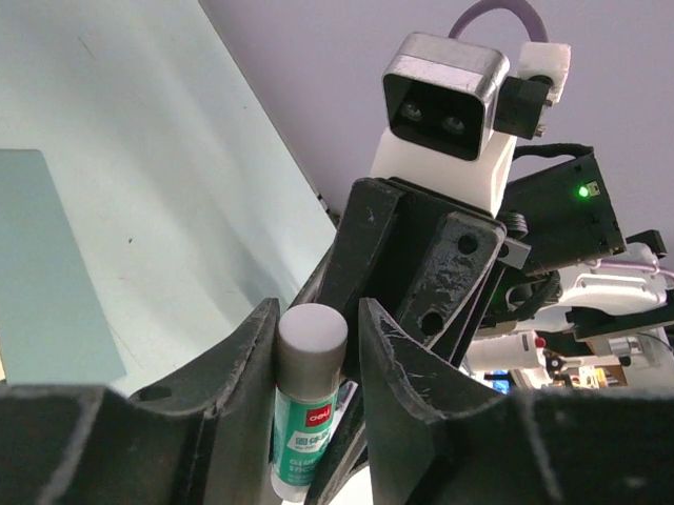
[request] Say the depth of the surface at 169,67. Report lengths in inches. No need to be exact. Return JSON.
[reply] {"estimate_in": 23}
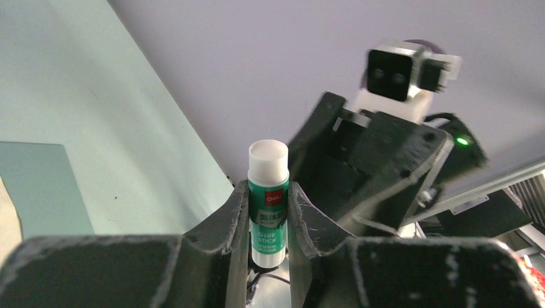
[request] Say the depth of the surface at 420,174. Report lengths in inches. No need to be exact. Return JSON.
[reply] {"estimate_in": 7}
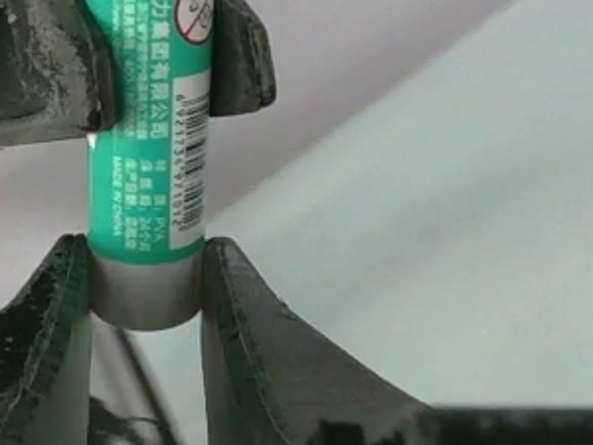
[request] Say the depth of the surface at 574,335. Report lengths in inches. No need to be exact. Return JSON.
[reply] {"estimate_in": 22}
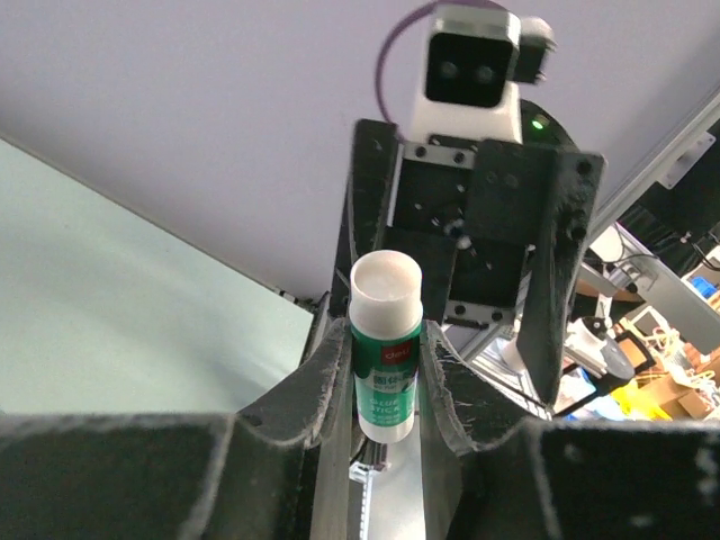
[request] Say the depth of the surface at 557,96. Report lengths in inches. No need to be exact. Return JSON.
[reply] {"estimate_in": 28}
